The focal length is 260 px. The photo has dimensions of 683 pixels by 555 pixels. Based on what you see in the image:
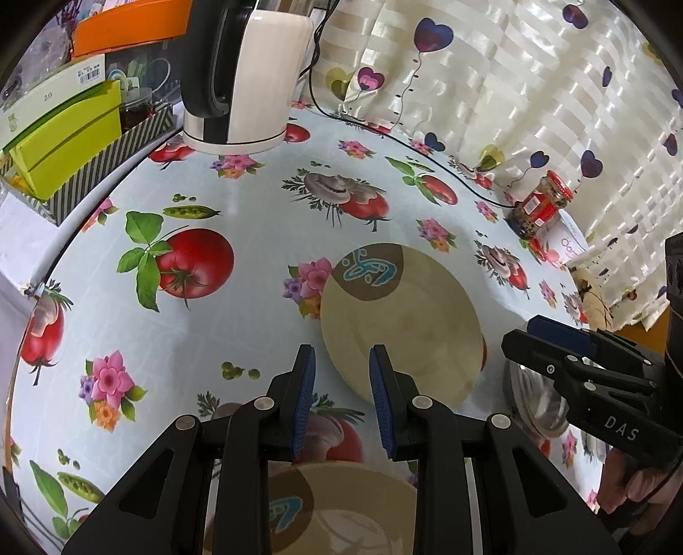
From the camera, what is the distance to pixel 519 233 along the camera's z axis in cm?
38.8

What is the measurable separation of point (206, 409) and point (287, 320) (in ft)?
0.278

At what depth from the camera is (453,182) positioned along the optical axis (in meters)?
0.401

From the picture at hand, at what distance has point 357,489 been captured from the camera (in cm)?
11.8

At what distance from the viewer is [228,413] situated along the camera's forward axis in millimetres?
140

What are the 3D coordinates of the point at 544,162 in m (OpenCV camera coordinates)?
(0.398, -0.242, 0.349)

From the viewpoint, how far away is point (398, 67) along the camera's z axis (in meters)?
0.308

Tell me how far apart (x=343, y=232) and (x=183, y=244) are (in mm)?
146

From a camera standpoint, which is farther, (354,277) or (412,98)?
(412,98)

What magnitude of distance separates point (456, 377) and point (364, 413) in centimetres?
8.1

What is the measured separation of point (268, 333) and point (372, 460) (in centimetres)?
11.4

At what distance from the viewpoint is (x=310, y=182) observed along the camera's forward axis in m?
0.273

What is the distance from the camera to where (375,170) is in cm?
33.1

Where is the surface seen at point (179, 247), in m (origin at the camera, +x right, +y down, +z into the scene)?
(-0.131, -0.032, 0.185)

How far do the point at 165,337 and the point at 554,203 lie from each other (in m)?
0.533

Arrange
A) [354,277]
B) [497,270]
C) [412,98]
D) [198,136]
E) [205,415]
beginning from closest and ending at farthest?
[205,415] → [354,277] → [198,136] → [497,270] → [412,98]

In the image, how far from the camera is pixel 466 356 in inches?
7.87

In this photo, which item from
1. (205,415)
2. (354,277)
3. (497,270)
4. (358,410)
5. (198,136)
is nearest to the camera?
(205,415)

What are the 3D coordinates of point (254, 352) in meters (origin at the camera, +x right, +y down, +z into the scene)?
(-0.057, 0.044, 0.166)

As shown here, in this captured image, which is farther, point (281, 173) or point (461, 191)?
point (461, 191)

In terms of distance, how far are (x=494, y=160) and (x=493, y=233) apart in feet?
0.624

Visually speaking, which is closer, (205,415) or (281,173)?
(205,415)

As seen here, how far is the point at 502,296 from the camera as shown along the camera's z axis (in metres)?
0.280
